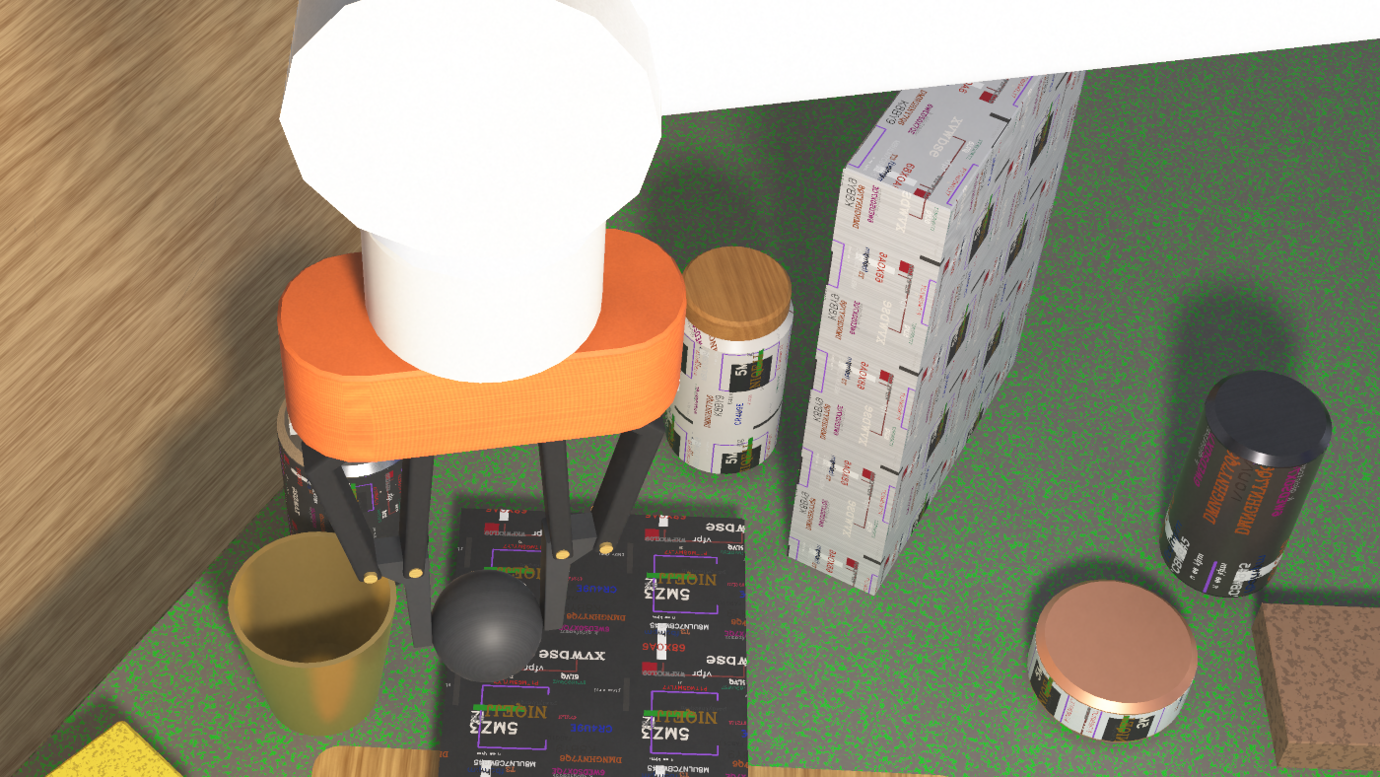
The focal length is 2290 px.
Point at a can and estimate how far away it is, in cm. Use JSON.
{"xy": [1244, 482], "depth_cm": 118.5}
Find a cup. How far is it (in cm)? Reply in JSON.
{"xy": [312, 623], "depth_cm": 119.4}
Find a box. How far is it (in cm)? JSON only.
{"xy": [923, 307], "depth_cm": 107.7}
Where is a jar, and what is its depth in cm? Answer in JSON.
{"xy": [731, 360], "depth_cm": 121.9}
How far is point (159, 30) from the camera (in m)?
1.266
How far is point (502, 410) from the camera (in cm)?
68.3
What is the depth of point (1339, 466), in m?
1.329
